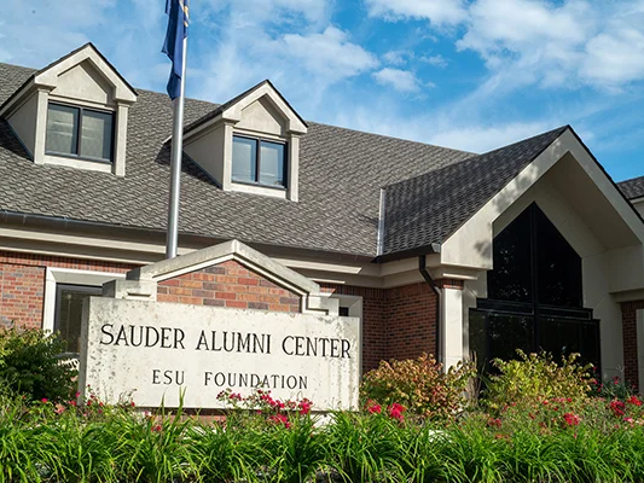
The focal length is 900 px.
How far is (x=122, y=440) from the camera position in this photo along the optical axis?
6.98m

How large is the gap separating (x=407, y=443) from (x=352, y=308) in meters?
10.5

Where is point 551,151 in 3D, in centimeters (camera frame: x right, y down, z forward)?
(468, -184, 1824)

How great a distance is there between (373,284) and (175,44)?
6.55 m

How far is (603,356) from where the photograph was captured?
788 inches

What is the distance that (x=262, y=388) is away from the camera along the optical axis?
10255 millimetres

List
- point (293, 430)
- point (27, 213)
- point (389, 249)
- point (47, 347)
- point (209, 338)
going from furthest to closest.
point (389, 249) → point (27, 213) → point (47, 347) → point (209, 338) → point (293, 430)

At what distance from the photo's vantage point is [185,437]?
7.92 m

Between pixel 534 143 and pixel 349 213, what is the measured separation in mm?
4317

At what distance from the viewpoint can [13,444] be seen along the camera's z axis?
653cm

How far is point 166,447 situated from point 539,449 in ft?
11.3

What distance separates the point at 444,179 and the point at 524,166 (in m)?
3.38

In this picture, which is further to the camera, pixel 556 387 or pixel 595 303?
pixel 595 303

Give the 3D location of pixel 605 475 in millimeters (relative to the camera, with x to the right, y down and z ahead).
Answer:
(2646, 2179, 8324)

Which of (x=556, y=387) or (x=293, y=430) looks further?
(x=556, y=387)

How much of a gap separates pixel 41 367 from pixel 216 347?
3521 mm

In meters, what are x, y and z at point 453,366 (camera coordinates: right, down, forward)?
(2.32, 2.20, 15.77)

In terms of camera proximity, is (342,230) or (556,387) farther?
(342,230)

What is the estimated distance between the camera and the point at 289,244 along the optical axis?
1737cm

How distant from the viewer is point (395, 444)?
769 centimetres

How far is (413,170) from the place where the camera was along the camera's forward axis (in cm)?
2401

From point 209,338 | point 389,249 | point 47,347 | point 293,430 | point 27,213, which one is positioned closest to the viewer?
point 293,430

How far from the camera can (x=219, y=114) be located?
62.3 ft
